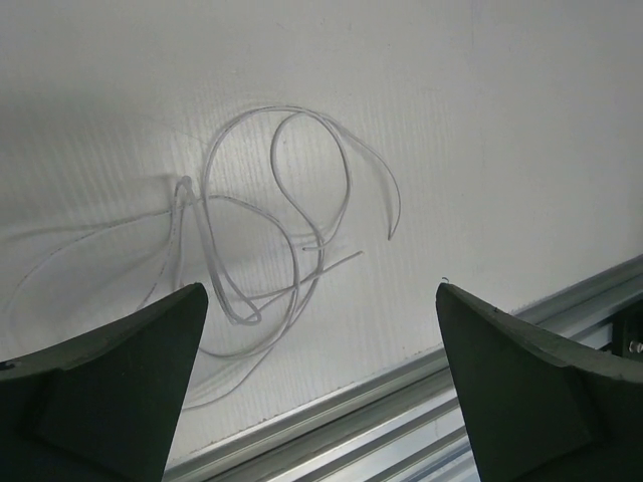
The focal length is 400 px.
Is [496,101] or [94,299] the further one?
[496,101]

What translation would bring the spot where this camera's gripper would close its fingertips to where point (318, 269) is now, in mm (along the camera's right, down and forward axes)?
(-1, -4, 76)

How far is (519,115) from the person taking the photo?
274 millimetres

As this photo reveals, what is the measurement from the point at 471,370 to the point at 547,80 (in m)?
0.26

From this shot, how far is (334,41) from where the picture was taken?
0.21 meters

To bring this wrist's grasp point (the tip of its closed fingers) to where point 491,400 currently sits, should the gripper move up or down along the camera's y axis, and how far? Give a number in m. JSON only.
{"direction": "down", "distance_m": 0.023}

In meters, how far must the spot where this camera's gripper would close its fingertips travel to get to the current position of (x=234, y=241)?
0.07

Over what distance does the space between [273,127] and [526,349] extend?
15.8cm

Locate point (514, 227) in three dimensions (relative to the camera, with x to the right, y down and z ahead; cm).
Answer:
(14.2, -1.5, 29.2)

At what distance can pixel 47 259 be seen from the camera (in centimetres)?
16.7

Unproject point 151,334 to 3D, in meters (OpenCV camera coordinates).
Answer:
(-0.045, 0.023, 0.103)

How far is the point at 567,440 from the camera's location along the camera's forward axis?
70 mm

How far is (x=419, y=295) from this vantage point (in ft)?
0.86

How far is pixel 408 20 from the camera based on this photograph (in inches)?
8.78

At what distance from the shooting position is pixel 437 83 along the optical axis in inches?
9.40

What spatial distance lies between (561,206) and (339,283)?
20.3 centimetres

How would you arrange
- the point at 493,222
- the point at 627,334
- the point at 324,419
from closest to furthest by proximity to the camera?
the point at 324,419
the point at 493,222
the point at 627,334

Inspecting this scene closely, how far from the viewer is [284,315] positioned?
8.69 inches

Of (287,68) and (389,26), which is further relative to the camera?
(389,26)

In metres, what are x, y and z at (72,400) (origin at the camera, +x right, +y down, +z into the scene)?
(-0.046, 0.028, 0.072)

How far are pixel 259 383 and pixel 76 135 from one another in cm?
15.2

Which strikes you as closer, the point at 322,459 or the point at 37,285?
the point at 37,285

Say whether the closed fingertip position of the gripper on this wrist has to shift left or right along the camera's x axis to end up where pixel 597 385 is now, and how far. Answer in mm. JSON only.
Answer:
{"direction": "right", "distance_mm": 45}

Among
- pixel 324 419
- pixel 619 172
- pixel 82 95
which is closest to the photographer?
pixel 82 95

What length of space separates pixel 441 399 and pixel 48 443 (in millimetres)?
273

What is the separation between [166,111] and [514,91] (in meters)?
0.23

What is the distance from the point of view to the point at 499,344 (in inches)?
3.80
